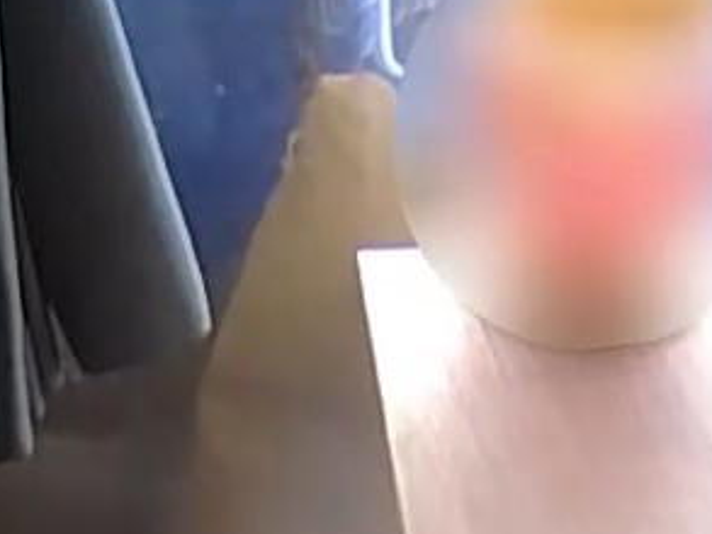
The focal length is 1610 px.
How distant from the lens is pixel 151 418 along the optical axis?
1.384 metres

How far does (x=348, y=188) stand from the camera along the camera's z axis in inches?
42.12

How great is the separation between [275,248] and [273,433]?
6.31 inches

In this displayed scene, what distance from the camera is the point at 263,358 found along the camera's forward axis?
118.2 centimetres

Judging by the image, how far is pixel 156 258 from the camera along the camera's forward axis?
0.843 meters

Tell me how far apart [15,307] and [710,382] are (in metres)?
0.318

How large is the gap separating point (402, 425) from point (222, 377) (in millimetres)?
564

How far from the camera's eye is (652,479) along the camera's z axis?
2.024 ft

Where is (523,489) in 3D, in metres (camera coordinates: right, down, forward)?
(0.062, 0.083, 0.614)

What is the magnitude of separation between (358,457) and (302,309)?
5.50 inches

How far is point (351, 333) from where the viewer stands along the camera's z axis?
1133 mm

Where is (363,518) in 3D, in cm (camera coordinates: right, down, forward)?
(0.5, 19.3, 125.0)

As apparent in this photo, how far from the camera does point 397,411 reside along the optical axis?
0.665 m

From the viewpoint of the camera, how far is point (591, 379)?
0.665m

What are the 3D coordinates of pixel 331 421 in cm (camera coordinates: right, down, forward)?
(-1.9, 11.4, 119.6)

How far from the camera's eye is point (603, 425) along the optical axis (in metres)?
0.640
